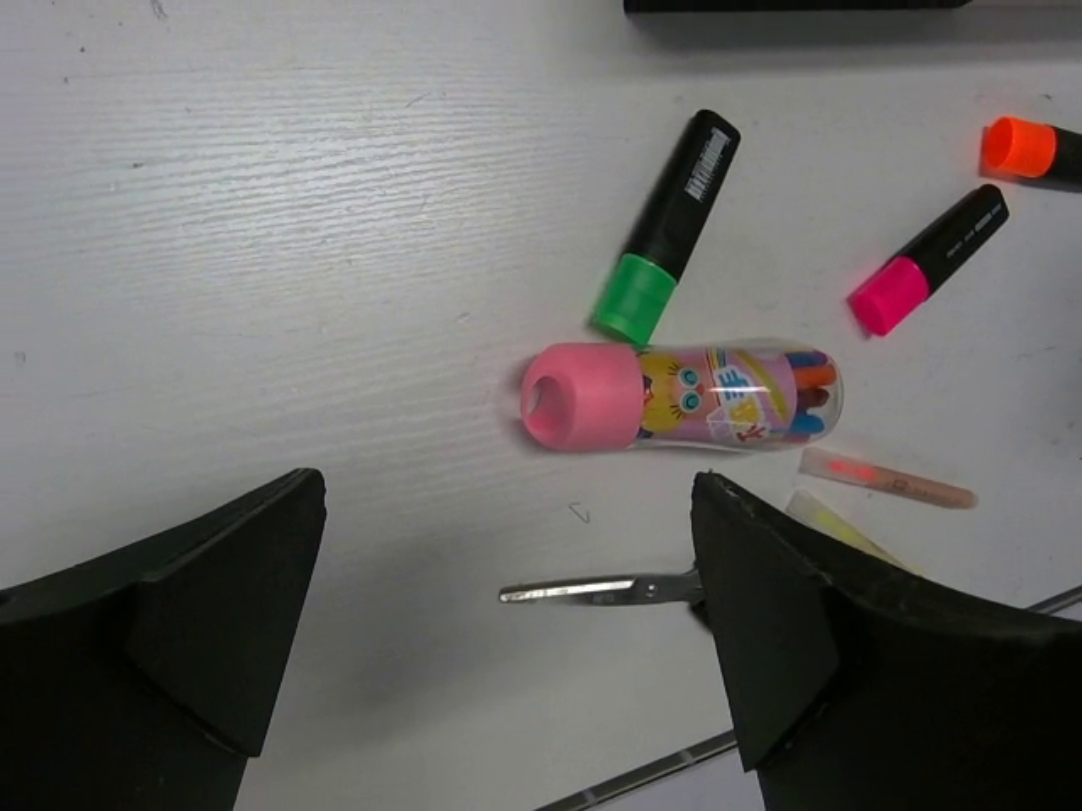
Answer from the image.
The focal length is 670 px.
> Width of the pink-capped marker at (940, 249) please.
Around 2.6 cm
> Let's figure out how wide the green-capped marker at (666, 232) is.
Around 2.5 cm
> camera to the green-capped marker at (666, 232) distance pls
Around 27.5 cm
